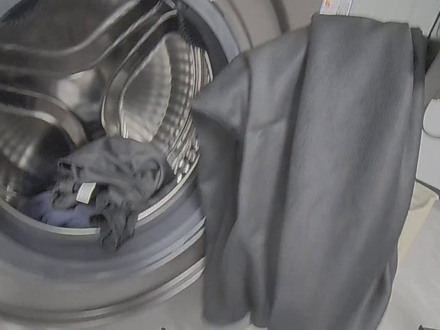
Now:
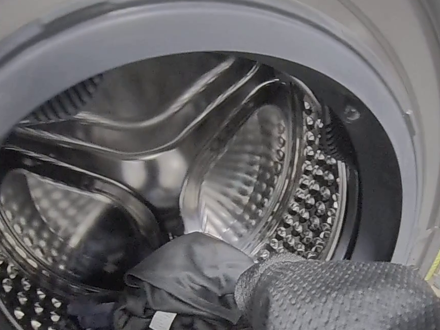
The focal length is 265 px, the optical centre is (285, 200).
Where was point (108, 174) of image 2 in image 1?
[45, 93]
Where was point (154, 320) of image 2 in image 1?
[79, 193]
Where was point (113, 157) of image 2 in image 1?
[48, 78]
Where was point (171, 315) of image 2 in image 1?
[92, 185]
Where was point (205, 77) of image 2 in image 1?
[118, 13]
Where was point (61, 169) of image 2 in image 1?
[9, 94]
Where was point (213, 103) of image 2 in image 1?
[125, 32]
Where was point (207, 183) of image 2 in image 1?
[123, 98]
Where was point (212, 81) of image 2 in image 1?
[123, 15]
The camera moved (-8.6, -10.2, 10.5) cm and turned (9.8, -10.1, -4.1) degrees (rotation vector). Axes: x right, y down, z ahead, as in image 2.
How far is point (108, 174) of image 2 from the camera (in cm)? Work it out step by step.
Same point in image 1: (45, 93)
Lens distortion: too large to triangulate
Depth ≈ 31.7 cm
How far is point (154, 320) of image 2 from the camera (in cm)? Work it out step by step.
Same point in image 1: (79, 193)
Lens distortion: too large to triangulate
Depth ≈ 24.8 cm
